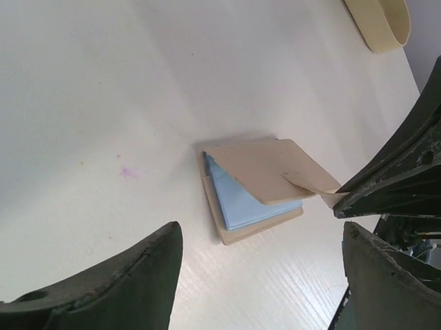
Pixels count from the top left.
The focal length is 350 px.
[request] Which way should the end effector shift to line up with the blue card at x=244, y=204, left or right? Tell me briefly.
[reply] It's left for the blue card at x=244, y=204.
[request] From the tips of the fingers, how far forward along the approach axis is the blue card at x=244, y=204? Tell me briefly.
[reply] 9.6 centimetres.
